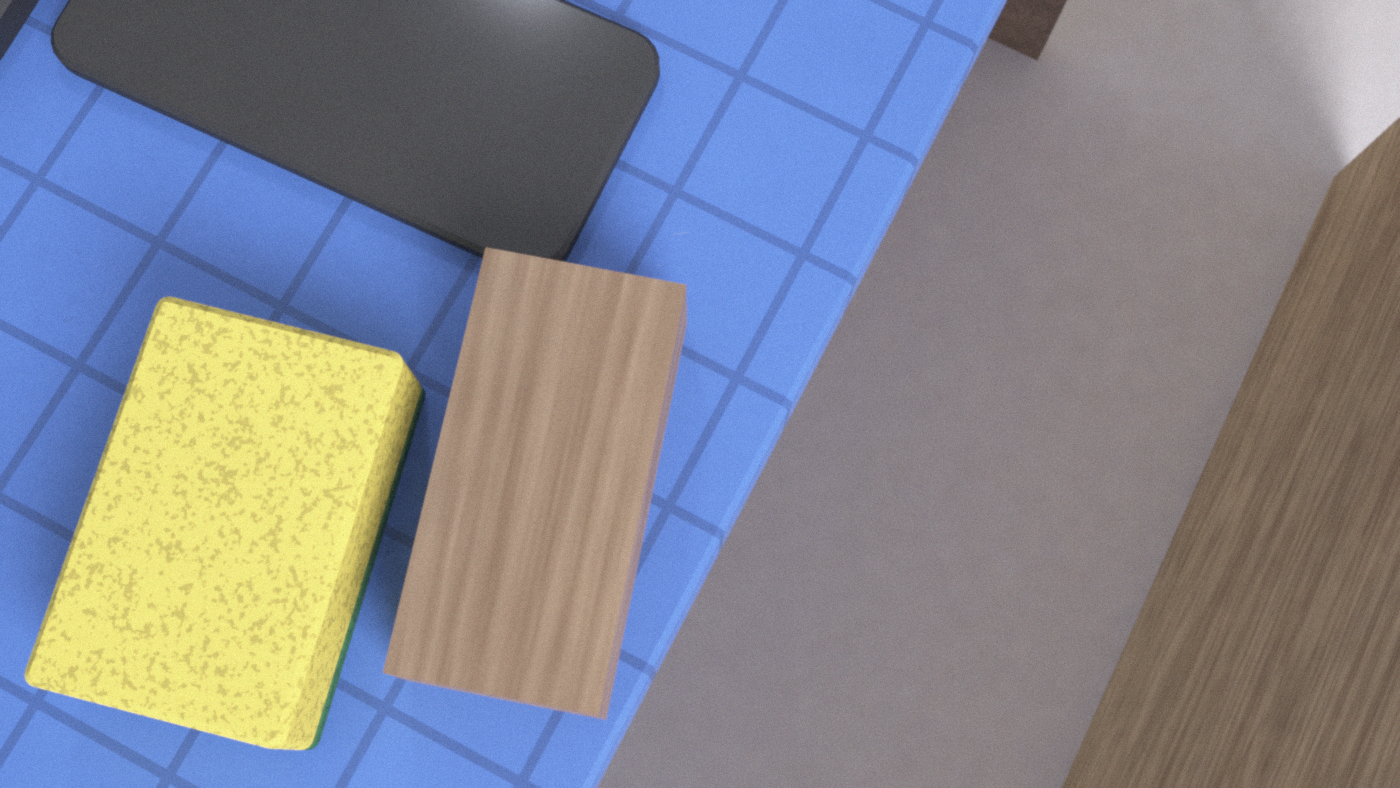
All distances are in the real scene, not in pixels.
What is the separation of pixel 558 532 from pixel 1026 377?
1042mm

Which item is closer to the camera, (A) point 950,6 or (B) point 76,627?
(B) point 76,627

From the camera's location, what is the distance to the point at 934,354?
1.34 metres

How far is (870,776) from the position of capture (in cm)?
124.9

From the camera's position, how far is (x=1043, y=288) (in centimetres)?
135.6

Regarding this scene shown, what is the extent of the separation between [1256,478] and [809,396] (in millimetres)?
388

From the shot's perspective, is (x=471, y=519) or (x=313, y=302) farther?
(x=313, y=302)

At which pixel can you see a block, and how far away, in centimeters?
(541, 485), 35.1 centimeters

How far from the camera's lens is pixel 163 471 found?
0.35 metres

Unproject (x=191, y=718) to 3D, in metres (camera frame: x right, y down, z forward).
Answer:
(-0.116, 0.074, 0.336)

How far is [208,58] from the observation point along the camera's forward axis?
1.329 feet

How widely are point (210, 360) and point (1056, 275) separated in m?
1.10

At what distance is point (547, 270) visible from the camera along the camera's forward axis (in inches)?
14.33

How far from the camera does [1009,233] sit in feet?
4.49

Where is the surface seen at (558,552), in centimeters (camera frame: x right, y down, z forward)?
(-3.3, 3.7, 34.7)

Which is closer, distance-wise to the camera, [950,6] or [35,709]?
[35,709]

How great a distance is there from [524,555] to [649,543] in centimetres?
4.5

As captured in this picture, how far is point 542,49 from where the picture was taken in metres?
0.41
